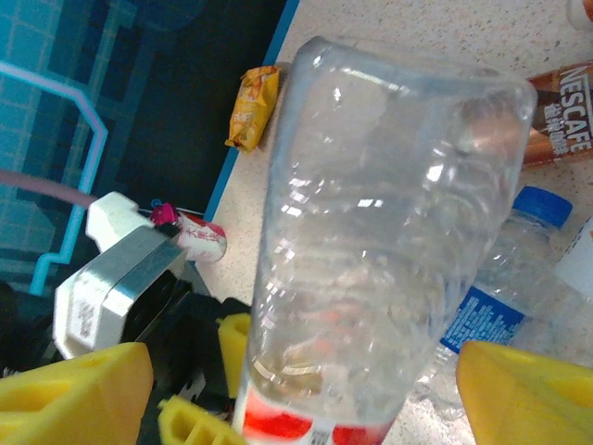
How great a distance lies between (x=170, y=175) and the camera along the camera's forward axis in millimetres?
658

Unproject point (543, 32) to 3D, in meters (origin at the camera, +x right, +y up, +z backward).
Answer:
(0.186, 0.146, -0.271)

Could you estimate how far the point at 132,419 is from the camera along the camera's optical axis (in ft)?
0.274

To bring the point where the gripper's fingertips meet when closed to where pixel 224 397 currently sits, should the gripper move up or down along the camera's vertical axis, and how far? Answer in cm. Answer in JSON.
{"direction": "down", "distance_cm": 6.7}

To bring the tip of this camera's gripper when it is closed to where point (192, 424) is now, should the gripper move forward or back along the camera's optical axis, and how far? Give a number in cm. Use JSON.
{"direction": "forward", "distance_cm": 6.0}

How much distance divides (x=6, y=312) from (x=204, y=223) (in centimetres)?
40.7

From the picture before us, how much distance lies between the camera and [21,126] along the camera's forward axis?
0.521 m

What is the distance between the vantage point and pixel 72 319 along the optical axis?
0.436ft

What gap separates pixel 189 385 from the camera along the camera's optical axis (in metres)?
0.211

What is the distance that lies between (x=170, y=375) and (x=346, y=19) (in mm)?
465

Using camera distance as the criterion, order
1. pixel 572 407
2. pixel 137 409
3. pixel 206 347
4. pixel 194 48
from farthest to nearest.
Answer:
1. pixel 194 48
2. pixel 206 347
3. pixel 137 409
4. pixel 572 407

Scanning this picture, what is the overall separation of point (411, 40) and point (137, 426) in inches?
16.00

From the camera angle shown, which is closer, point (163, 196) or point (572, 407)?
point (572, 407)

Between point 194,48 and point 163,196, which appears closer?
point 194,48

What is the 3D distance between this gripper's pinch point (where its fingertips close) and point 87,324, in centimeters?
8.7

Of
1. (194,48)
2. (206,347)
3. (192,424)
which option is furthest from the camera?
(194,48)

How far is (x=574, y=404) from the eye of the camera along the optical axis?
0.202ft

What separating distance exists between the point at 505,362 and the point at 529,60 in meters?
0.285

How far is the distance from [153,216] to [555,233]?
0.523 meters

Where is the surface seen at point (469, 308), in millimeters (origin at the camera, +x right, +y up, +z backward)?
(103, -50, -218)

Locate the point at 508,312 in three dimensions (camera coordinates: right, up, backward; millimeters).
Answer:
(123, -51, -211)

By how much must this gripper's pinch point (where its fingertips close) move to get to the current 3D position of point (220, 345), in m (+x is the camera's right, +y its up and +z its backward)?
(-0.043, -0.030, -0.102)

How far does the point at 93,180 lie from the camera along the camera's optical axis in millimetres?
596

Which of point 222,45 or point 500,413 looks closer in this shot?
point 500,413

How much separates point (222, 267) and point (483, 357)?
0.540 m

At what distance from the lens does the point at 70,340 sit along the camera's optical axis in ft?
0.450

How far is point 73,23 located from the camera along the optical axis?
50.2 centimetres
